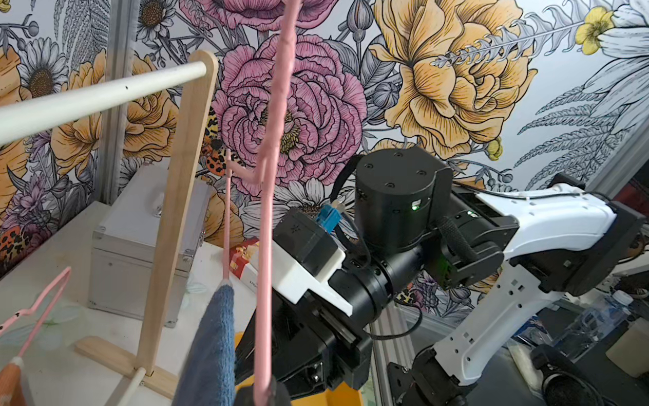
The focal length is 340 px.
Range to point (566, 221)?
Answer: 44.3 centimetres
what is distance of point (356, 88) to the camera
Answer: 73.7 centimetres
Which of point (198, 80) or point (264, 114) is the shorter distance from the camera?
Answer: point (198, 80)
